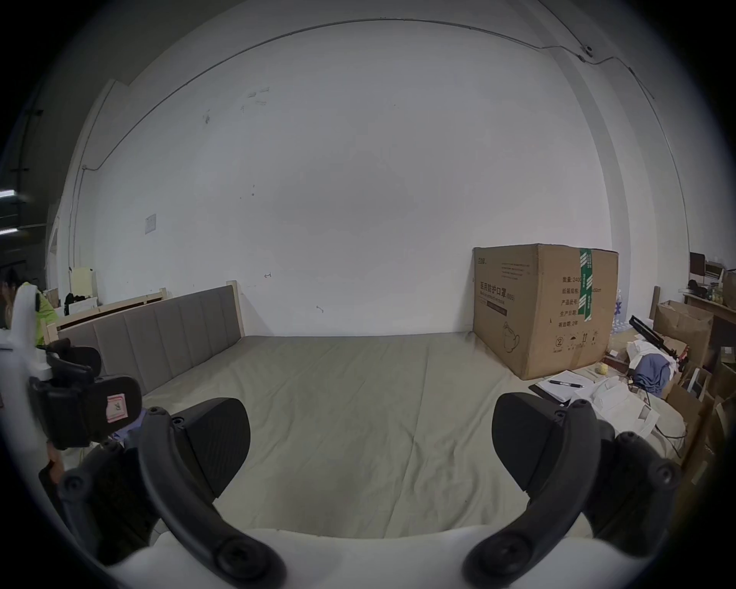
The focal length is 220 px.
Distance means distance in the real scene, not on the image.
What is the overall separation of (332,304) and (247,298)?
23.58 inches

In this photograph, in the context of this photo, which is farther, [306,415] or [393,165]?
[393,165]

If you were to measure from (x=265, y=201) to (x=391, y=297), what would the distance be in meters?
1.00

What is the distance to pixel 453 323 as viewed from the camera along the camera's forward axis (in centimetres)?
124.4

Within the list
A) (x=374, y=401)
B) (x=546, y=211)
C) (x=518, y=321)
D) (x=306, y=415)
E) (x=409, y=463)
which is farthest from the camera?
(x=546, y=211)

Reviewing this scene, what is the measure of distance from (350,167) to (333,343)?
3.341 feet

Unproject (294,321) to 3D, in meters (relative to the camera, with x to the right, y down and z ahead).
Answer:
(-0.458, 0.165, 1.321)

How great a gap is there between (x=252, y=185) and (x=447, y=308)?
148.2cm

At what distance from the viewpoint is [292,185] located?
118.5 cm

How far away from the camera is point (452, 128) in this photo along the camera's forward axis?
1.04 m

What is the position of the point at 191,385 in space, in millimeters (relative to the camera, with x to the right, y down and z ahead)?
(-736, 378, 665)

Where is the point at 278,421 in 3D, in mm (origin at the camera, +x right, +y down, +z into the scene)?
(-261, 371, 537)

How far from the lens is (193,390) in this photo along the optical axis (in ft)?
2.08

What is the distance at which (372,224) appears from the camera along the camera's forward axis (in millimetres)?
1193

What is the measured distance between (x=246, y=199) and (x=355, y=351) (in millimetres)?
1191

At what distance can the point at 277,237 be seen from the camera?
49.04 inches

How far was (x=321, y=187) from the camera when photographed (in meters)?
1.18

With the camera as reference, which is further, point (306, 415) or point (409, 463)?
point (306, 415)

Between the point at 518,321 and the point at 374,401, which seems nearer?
the point at 374,401

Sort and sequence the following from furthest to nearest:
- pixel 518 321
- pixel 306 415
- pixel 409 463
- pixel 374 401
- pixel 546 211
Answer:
pixel 546 211 → pixel 518 321 → pixel 374 401 → pixel 306 415 → pixel 409 463

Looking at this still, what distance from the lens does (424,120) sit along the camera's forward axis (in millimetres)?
1048

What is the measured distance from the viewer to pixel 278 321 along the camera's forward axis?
1332mm

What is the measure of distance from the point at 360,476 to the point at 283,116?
1.87 m
